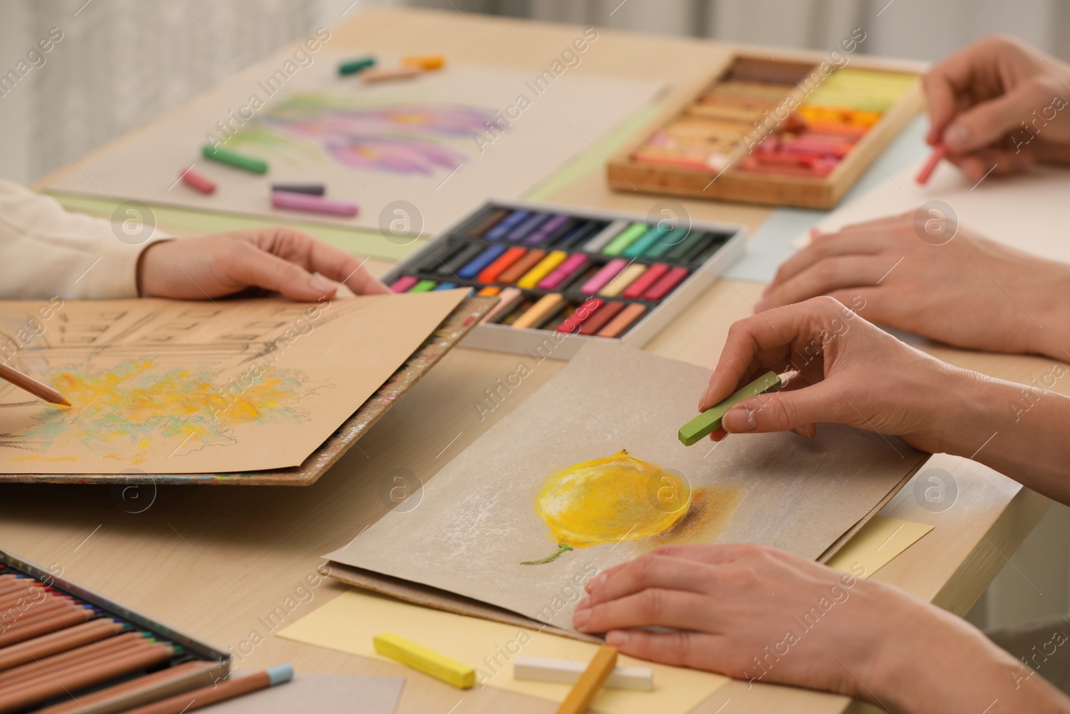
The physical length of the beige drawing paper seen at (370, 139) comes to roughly 0.44 metres.
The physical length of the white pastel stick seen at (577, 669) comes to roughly 0.06 metres.
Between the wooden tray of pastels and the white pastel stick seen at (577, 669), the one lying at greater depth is the wooden tray of pastels.
